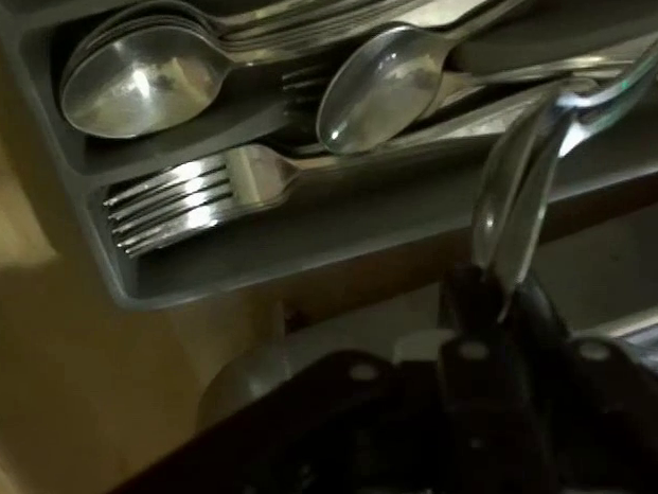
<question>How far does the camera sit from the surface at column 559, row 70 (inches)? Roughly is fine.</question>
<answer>13</answer>
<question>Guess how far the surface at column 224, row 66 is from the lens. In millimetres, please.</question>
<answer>307</answer>
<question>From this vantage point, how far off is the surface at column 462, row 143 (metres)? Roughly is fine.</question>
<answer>0.34</answer>
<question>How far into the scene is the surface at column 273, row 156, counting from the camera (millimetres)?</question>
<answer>328</answer>
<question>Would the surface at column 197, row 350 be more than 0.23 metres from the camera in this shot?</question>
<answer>Yes</answer>
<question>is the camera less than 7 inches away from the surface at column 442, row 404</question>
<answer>Yes</answer>
